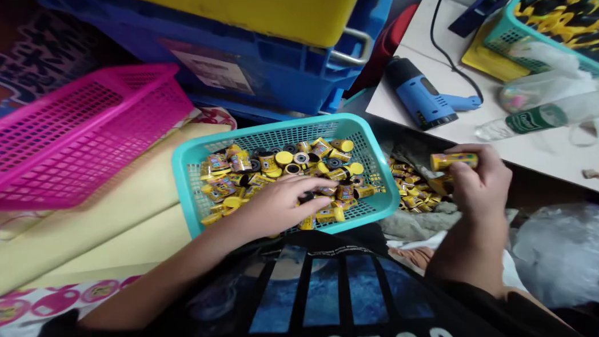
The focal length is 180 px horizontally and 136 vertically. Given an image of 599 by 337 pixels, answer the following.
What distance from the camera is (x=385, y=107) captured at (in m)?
0.413

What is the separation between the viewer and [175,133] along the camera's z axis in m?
0.390

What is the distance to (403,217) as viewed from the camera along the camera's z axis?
1.687 ft

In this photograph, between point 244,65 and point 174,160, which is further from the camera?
point 174,160

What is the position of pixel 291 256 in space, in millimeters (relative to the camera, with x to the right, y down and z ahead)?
(-8, 125, 203)

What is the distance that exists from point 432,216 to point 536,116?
398 mm

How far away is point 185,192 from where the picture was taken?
1.001 ft

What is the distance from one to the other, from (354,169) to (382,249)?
0.842ft

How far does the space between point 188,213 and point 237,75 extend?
30.7 cm

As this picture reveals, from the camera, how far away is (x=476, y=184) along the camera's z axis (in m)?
0.189

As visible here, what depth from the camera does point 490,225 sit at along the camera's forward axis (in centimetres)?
20.7

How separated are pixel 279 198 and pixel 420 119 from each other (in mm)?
395

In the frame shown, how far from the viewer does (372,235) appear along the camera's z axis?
413mm

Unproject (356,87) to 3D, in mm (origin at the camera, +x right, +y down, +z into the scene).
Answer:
(226, -425, 672)

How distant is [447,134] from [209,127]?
58.8 cm

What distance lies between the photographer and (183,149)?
0.306 meters

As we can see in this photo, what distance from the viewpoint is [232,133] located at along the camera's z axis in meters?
0.321

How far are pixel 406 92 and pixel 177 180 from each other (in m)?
0.518

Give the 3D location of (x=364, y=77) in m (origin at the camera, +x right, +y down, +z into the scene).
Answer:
(0.259, -0.479, 0.673)
